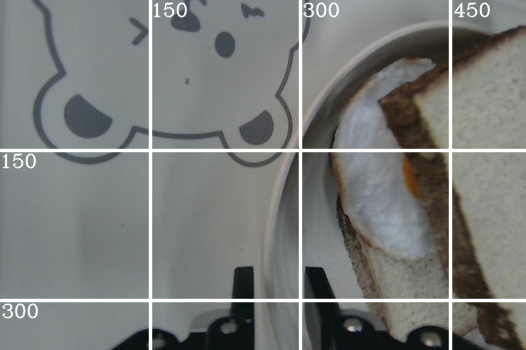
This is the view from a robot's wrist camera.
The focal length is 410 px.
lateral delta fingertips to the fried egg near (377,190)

Right 4.7 centimeters

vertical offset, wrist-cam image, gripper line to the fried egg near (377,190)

Up 3.5 centimeters

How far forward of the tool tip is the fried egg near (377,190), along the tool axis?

Roughly 2.8 centimeters

